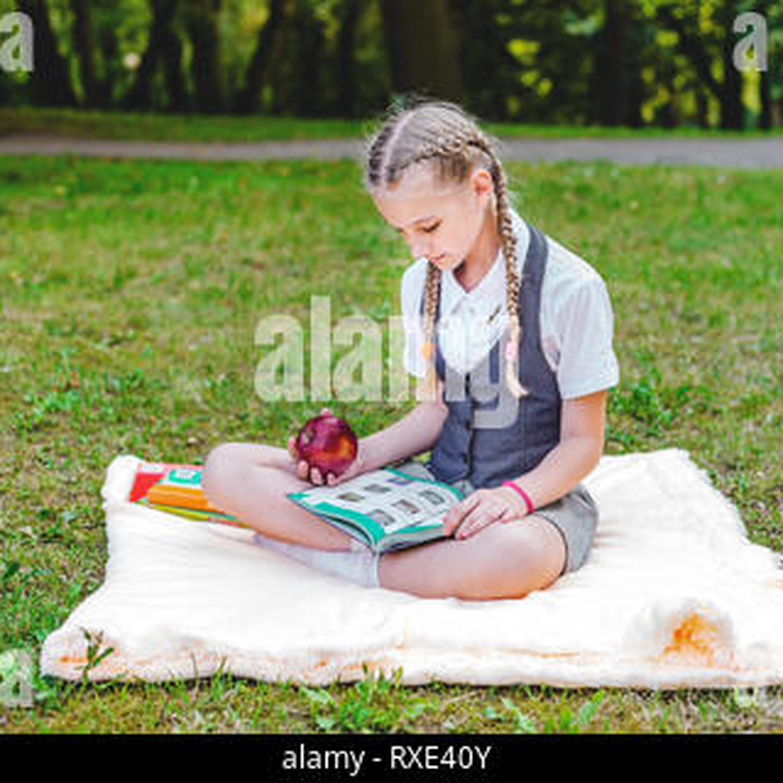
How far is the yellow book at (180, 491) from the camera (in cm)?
356.8
